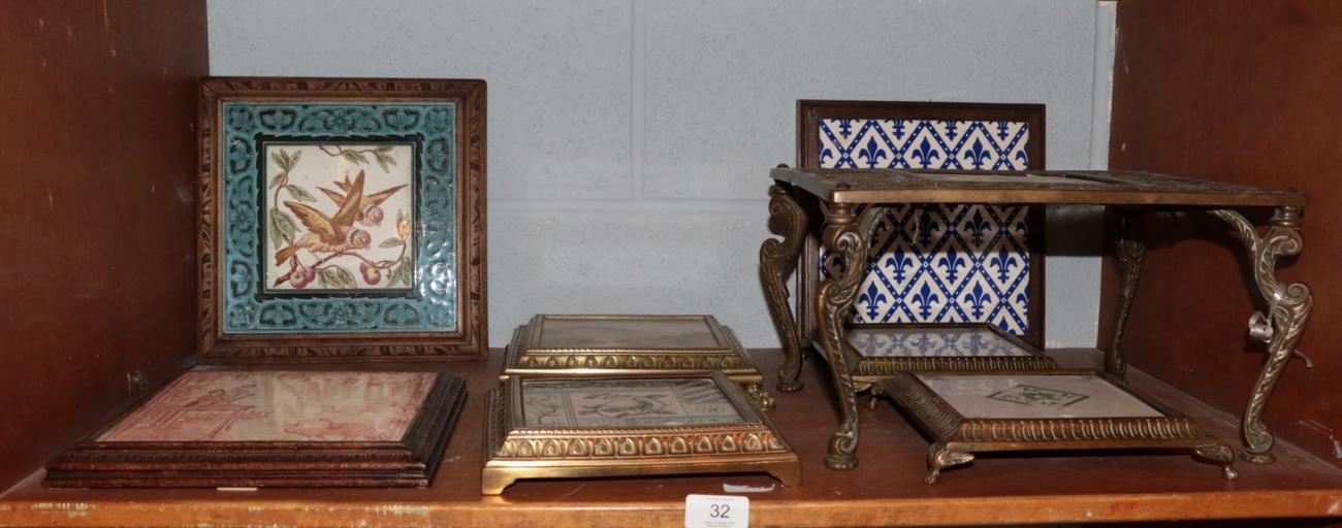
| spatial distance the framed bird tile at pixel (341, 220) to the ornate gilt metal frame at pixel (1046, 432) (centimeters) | 59.4 |
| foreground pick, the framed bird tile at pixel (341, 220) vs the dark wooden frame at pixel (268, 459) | dark wooden frame |
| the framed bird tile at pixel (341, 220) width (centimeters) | 23.3 |
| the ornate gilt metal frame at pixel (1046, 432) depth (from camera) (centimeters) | 110.3 |
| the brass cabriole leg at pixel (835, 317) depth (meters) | 1.096 |
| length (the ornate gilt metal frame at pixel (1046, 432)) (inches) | 9.0 |
